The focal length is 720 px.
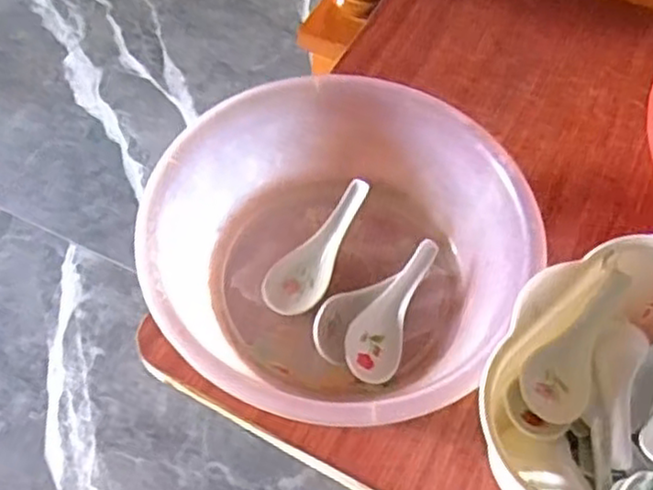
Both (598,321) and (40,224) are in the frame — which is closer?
(598,321)

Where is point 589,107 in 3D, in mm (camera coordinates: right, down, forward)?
(253, -132, 692)

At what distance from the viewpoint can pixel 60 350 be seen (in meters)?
1.070

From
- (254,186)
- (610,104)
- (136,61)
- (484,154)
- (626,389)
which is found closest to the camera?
(626,389)

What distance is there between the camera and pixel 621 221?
62.4 cm

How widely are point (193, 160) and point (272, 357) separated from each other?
0.533ft

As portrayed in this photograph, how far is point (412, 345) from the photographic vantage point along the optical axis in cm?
55.9

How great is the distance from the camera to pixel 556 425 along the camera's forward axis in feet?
1.547

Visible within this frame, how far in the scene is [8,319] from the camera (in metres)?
1.099

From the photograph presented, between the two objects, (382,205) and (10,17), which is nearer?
(382,205)

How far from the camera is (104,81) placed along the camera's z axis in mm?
1359

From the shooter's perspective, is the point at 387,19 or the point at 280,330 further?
the point at 387,19

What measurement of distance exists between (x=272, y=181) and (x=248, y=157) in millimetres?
37

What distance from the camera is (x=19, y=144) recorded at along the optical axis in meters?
1.286

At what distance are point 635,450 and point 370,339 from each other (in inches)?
7.65

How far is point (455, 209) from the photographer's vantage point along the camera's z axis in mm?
591

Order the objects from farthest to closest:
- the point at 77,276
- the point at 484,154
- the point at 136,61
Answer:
the point at 136,61 > the point at 77,276 > the point at 484,154

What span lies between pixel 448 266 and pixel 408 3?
322mm

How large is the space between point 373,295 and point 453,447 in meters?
0.127

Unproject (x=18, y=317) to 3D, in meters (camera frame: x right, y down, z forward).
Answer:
(-0.474, 0.111, 1.102)

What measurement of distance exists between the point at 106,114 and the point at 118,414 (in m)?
0.585

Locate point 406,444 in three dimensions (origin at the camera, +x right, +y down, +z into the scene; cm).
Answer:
(5.8, 14.3, 51.5)

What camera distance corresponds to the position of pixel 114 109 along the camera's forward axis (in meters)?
1.323
